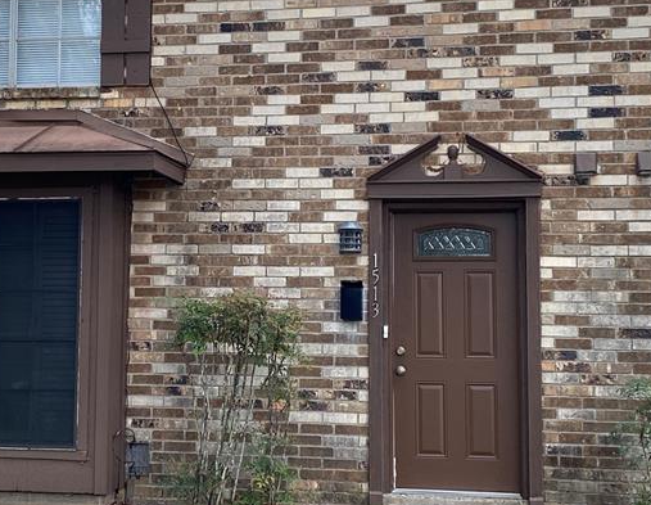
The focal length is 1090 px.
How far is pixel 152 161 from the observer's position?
6.89m

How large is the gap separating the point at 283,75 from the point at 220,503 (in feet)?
9.42

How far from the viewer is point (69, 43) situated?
304 inches

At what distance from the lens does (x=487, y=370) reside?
739cm

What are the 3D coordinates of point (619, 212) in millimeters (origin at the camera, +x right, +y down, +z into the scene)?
(1890, -260, 7202)

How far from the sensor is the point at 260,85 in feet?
24.5

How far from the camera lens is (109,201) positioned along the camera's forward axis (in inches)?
283

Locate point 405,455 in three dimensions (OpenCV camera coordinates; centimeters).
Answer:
(53, 136, 743)

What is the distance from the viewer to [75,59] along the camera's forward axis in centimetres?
770

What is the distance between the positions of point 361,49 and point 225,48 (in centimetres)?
94

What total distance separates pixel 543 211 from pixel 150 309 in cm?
271

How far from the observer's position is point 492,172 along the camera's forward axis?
7.28 metres

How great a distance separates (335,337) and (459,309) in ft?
2.78

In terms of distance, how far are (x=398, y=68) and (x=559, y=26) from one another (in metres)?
1.08

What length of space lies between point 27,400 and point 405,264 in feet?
8.80

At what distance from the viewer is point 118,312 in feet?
24.1

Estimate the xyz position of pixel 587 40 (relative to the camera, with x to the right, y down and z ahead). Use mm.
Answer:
(1714, -1393, 7271)

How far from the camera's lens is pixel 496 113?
24.0 feet
